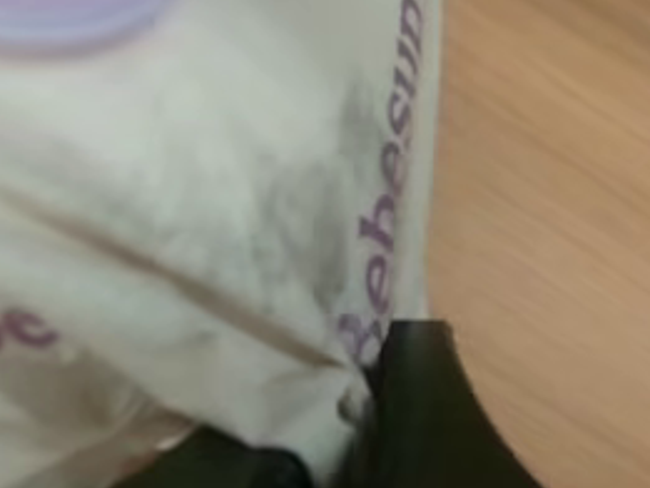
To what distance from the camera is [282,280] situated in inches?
4.03

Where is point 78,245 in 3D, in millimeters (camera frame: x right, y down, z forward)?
(-23, 0, 99)

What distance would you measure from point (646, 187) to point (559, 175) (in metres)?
0.02

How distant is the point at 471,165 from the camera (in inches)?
8.13

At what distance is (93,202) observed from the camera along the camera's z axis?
0.323ft

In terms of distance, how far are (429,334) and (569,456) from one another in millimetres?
81

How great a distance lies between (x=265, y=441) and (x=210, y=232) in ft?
0.07

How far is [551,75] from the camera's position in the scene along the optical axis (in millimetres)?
224

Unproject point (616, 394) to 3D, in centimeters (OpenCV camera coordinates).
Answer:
(5.8, 3.0, 19.2)

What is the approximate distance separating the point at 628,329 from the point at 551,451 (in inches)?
1.32

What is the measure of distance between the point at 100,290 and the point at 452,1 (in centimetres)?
14.9

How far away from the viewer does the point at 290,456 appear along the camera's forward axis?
0.308 ft

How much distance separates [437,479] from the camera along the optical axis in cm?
8.4

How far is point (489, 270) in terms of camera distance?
0.645ft

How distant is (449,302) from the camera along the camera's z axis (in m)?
0.19

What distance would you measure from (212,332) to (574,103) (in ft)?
0.48

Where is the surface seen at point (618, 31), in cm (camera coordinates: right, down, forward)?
(7.5, -5.4, 23.7)

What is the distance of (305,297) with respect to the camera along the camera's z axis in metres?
0.10
